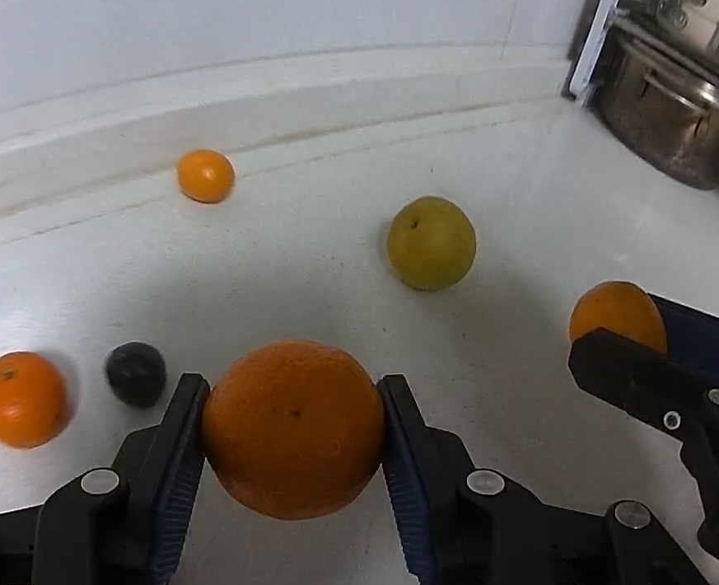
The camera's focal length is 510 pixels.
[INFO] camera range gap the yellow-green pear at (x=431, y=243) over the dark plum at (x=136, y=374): 2.5 inches
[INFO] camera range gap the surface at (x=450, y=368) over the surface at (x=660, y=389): 5.4 inches
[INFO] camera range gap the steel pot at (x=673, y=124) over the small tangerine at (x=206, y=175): 6.0 inches
